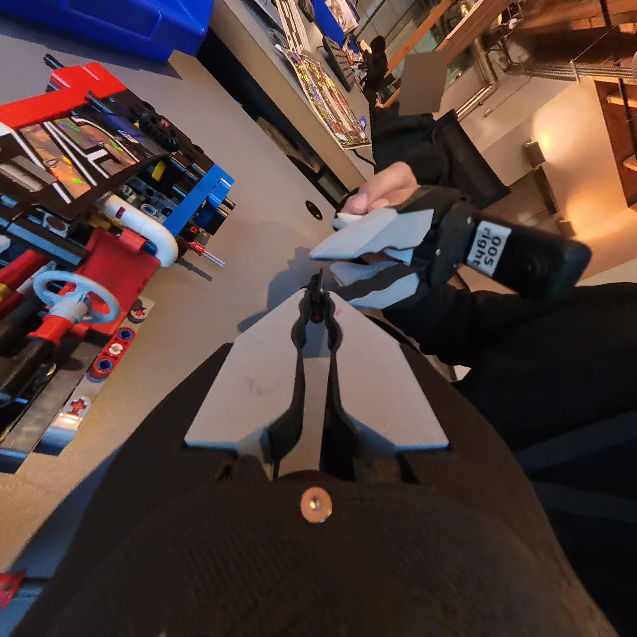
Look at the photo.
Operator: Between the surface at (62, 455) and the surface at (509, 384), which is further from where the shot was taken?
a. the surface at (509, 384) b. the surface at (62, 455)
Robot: a. the surface at (509, 384)
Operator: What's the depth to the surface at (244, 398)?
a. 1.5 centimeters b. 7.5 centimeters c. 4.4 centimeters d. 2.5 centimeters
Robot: b. 7.5 centimeters
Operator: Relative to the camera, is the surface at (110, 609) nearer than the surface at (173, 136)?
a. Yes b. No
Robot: a. Yes
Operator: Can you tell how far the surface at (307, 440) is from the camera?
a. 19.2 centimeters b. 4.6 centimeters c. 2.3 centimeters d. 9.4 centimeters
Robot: a. 19.2 centimeters
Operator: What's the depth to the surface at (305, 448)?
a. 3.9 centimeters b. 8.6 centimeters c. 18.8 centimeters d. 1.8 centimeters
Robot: c. 18.8 centimeters
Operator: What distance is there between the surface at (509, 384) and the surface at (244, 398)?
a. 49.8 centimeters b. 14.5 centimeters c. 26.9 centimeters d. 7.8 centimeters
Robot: c. 26.9 centimeters
